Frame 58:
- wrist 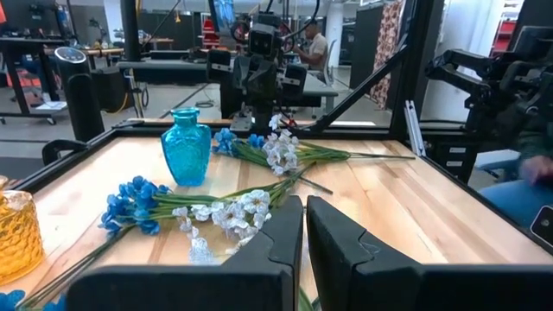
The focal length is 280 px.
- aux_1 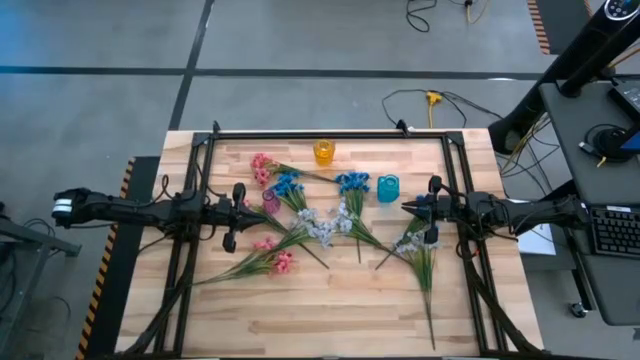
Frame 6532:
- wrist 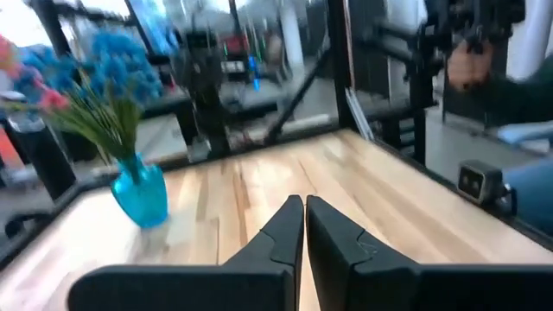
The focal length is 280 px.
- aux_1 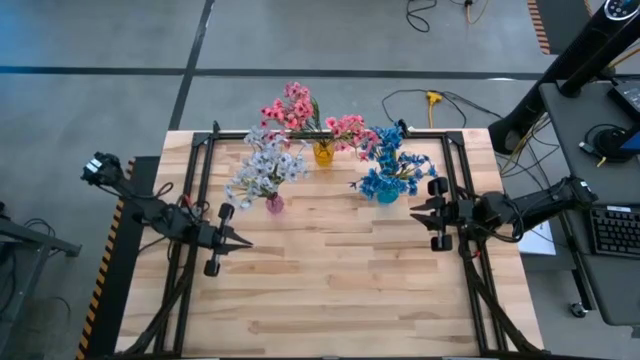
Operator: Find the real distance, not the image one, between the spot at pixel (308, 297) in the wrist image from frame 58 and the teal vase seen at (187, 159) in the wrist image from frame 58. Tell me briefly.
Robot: 28.7 cm
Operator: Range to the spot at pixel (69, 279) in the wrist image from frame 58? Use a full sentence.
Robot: The camera is 28.5 cm from the spot at pixel (69, 279) in the wrist image from frame 58.
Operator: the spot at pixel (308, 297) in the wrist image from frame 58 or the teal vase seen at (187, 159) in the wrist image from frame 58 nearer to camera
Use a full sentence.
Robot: The spot at pixel (308, 297) in the wrist image from frame 58 is nearer.
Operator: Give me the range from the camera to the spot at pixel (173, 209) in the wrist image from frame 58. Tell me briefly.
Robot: Roughly 37.4 cm from the viewpoint.
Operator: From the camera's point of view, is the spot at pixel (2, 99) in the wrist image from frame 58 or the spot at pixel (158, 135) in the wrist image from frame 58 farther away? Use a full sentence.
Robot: The farther one is the spot at pixel (2, 99) in the wrist image from frame 58.
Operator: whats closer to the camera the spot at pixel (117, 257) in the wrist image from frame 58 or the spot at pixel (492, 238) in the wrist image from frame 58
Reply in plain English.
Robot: The spot at pixel (117, 257) in the wrist image from frame 58, by the look of it.
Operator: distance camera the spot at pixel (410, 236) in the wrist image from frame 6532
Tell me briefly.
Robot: I'd estimate 35.8 cm.
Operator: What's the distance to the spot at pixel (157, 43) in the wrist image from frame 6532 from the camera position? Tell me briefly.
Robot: Approximately 95.9 cm.
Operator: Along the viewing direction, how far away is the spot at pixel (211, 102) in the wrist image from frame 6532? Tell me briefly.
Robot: 66.9 cm.
